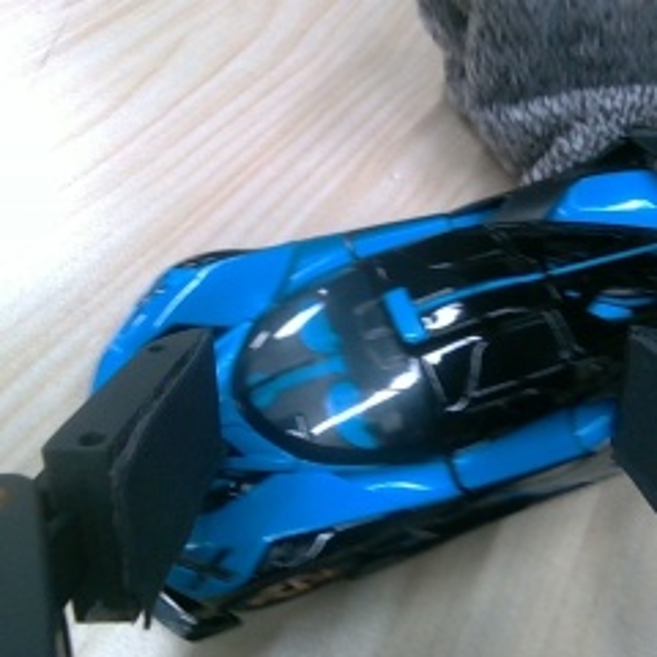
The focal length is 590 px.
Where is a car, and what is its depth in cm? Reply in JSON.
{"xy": [420, 335], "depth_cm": 10.6}
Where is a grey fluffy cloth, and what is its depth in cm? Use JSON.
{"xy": [557, 61], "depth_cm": 14.7}
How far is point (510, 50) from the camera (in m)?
0.147
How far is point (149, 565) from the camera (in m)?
0.067
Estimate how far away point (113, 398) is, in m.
0.070
